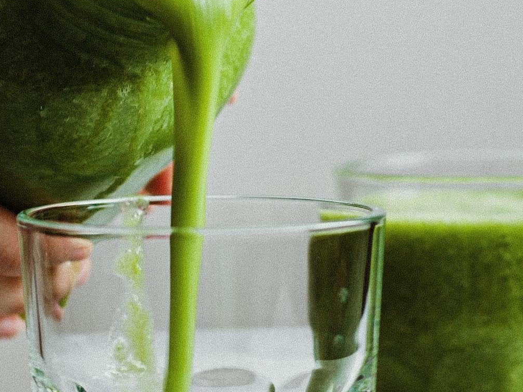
**If I'm looking through this camera, how far away is the glass rim at (147,229)?
a. 31cm
b. 66cm**
b. 66cm

**Please estimate the real-world length of the glass rim at (147,229), taking its longest visible dimension.
a. 31cm
b. 17cm
c. 9cm
d. 57cm**
c. 9cm

